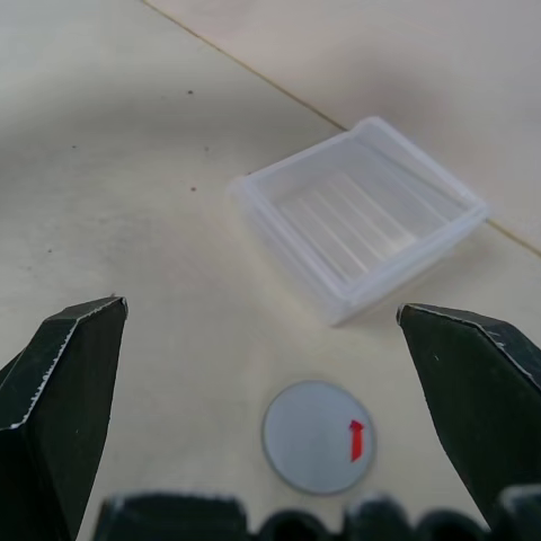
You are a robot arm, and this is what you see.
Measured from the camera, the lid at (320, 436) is 182 mm away.
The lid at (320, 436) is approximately 45 mm in width.
